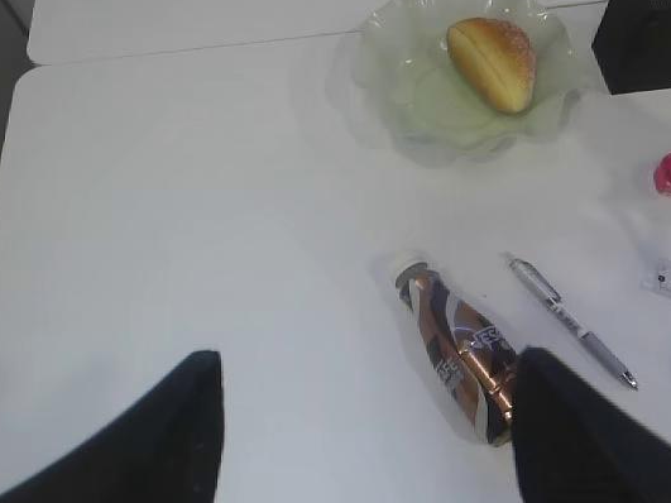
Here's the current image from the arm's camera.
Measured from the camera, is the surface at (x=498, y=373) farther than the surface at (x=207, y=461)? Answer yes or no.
yes
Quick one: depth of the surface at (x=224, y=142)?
approximately 0.627 m
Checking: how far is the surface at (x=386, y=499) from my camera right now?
approximately 0.464 m
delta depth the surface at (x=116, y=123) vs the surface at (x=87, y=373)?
approximately 0.121 m
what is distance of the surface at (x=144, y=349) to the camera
approximately 0.532 m
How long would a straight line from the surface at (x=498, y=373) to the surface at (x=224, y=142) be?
approximately 0.353 m
